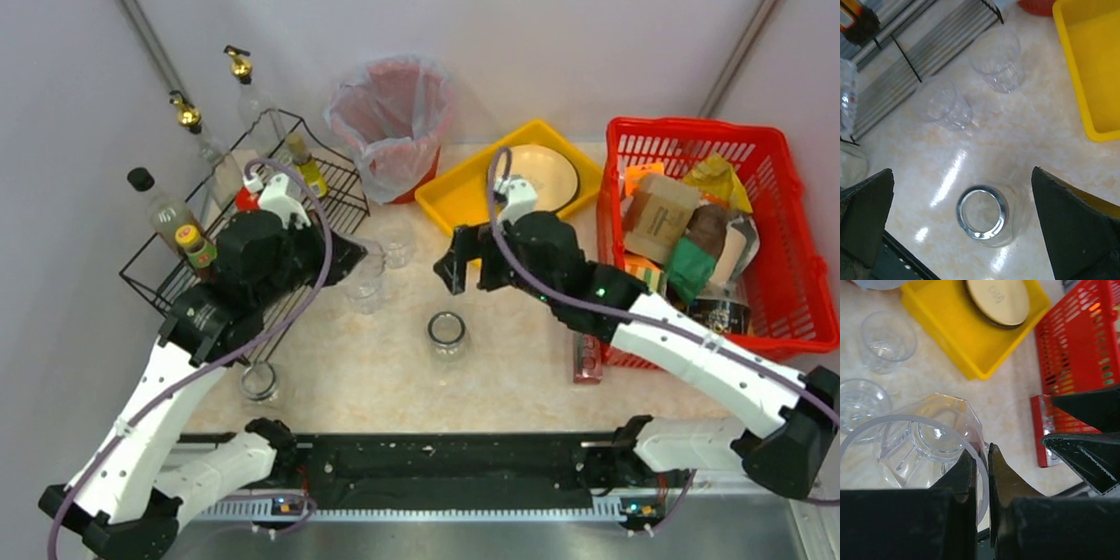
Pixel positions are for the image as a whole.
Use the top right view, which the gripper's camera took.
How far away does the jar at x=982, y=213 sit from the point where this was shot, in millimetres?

Around 294 millimetres

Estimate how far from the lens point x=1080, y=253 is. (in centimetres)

Around 8.9 centimetres

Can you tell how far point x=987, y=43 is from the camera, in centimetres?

Around 47.7 centimetres

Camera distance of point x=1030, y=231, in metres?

Around 0.364 metres

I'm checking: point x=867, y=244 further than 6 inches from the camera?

No

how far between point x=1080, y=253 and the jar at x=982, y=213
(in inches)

Around 8.4 inches

